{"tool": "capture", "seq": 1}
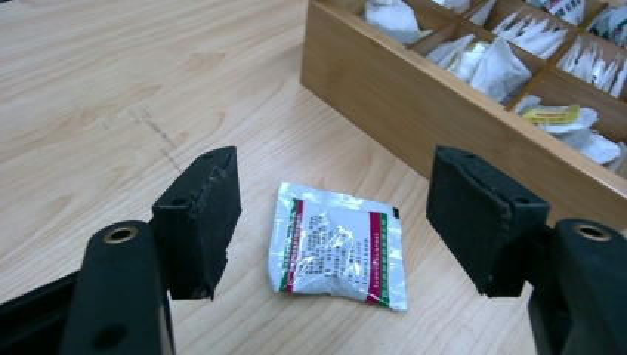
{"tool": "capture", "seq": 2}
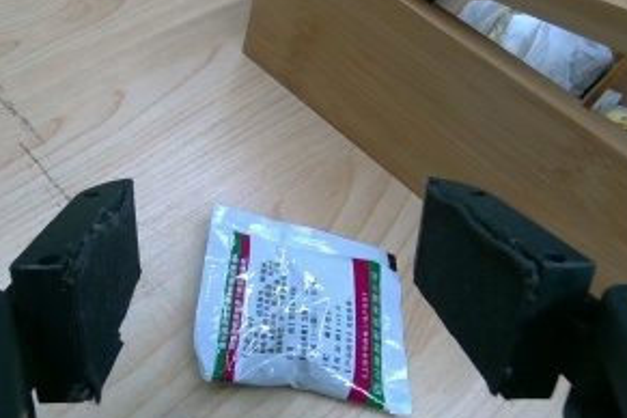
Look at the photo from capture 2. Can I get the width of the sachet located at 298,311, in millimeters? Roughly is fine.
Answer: 80
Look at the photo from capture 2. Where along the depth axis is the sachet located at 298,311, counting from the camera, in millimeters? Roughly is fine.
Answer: 173
